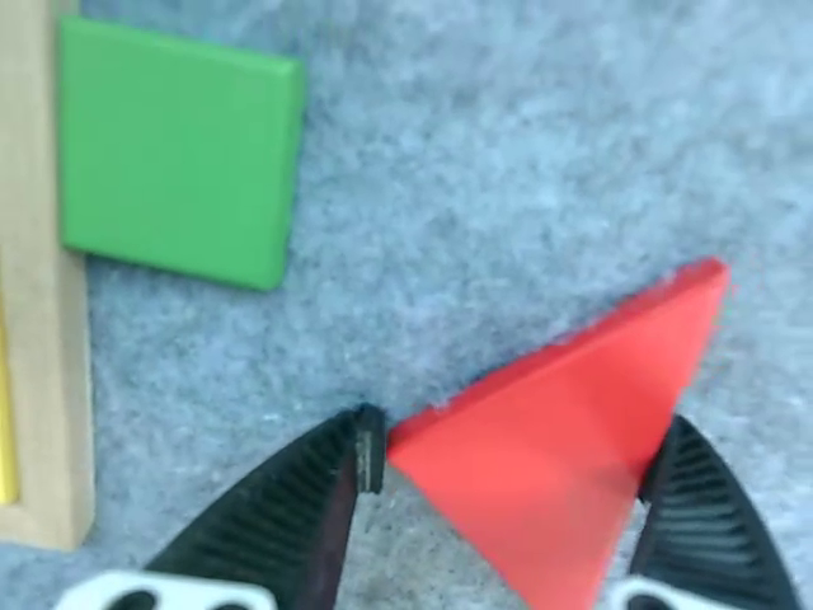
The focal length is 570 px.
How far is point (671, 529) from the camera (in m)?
0.09
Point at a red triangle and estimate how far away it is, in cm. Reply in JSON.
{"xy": [535, 458], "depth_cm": 10.5}
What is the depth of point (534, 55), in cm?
8.6
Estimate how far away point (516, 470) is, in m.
0.11
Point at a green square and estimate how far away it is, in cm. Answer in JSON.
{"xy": [179, 130], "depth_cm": 8.4}
